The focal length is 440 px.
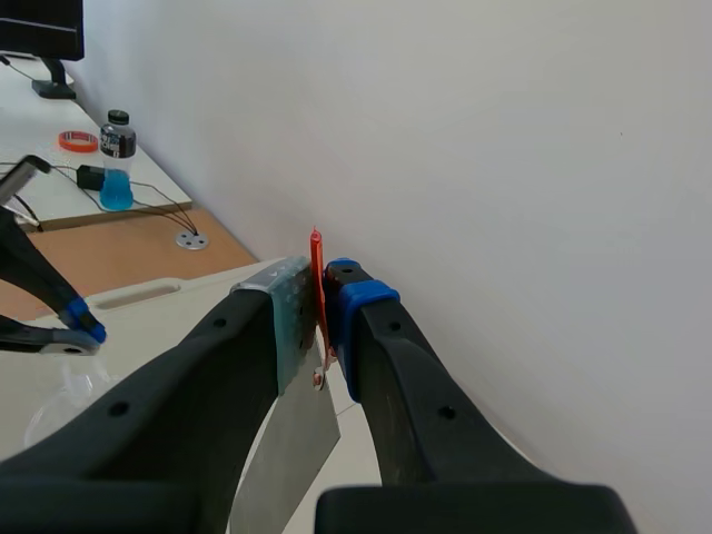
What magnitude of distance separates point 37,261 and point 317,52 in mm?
656

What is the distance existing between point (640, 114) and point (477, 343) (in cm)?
39.0

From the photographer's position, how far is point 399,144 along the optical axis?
707 millimetres

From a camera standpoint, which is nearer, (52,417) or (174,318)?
(52,417)

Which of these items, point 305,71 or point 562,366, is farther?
point 305,71

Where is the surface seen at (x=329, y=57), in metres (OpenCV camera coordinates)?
(-0.057, -0.361, 0.754)

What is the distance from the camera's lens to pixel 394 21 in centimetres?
65.8

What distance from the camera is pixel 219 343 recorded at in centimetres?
8.1

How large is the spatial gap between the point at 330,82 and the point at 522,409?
2.087 ft

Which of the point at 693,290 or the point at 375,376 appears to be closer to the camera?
the point at 375,376

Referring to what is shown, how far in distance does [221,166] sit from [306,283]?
1.012 meters

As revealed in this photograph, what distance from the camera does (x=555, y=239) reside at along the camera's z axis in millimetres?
584

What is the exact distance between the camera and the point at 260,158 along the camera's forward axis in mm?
947

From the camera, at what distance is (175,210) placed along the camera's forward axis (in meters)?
1.102

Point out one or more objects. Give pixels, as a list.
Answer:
- orange handle (317,273)

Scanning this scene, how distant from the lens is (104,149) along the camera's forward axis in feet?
3.050

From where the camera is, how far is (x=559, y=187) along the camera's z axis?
56.4 centimetres

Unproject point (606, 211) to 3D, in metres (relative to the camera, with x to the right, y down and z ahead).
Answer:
(0.303, -0.065, 0.535)
